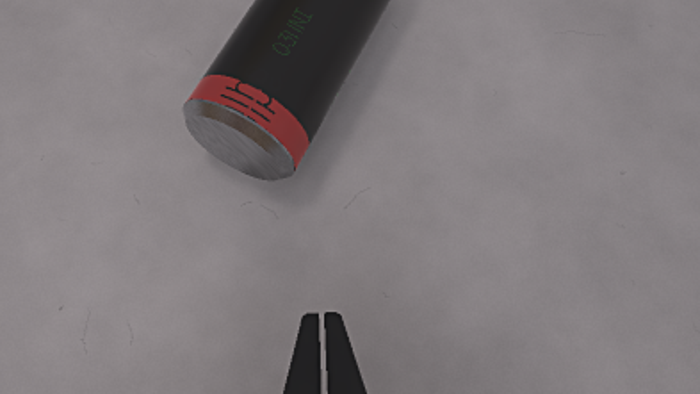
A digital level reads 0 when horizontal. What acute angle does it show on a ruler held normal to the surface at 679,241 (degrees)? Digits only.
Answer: 90
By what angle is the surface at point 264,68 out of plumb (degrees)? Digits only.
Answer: 85
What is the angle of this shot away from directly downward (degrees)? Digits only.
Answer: 21
